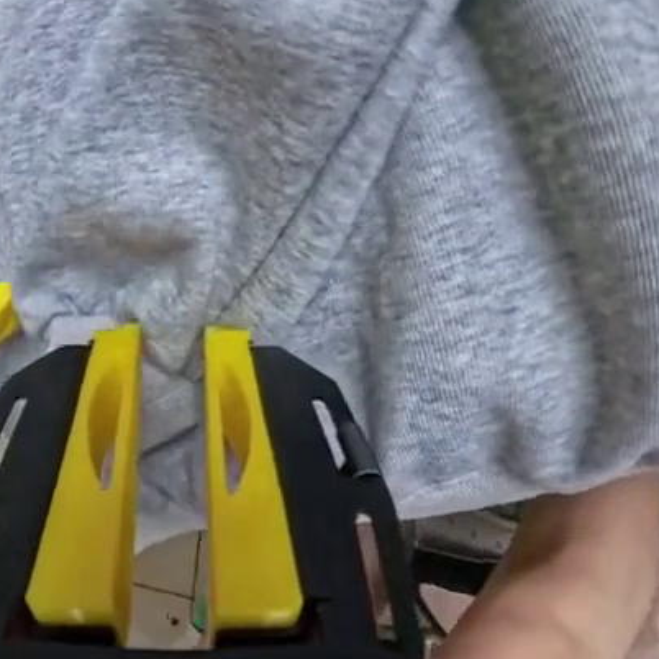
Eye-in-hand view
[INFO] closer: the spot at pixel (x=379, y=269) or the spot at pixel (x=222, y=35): The spot at pixel (x=222, y=35)
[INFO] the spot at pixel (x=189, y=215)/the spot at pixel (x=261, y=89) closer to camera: The spot at pixel (x=261, y=89)
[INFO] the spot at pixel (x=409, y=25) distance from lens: 8.3cm
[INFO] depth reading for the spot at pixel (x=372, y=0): 8.0cm
